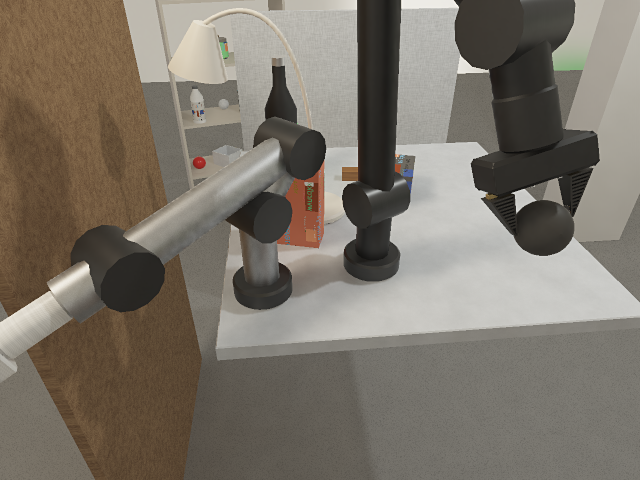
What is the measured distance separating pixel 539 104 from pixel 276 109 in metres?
0.68

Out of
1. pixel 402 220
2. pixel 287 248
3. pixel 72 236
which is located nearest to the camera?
pixel 72 236

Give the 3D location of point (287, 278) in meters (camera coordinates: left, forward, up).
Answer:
(0.056, 0.775, -0.066)

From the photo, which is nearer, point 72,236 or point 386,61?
point 386,61

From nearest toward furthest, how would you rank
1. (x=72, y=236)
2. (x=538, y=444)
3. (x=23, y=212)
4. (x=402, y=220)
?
1. (x=23, y=212)
2. (x=72, y=236)
3. (x=402, y=220)
4. (x=538, y=444)

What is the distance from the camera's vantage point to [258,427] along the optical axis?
1551 mm

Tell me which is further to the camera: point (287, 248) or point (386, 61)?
point (287, 248)

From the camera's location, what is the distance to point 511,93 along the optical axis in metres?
0.47

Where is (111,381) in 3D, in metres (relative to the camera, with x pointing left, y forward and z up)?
(0.412, 0.890, -0.279)

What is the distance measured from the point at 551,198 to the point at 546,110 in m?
2.29

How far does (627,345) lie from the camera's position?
1855 mm

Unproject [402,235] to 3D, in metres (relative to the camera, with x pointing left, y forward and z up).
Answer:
(-0.174, 0.949, 0.009)

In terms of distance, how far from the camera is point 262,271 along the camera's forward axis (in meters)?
0.74

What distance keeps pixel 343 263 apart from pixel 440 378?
1.07 metres

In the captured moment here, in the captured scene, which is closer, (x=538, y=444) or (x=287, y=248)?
(x=287, y=248)

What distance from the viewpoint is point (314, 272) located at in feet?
2.77

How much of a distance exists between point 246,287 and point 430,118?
43.95 inches

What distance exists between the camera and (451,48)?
4.842 feet

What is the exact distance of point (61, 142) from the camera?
74.1cm

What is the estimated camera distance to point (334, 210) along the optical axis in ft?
3.28

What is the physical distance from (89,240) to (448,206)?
774mm

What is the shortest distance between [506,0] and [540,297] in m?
0.53

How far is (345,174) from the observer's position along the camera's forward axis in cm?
115.0
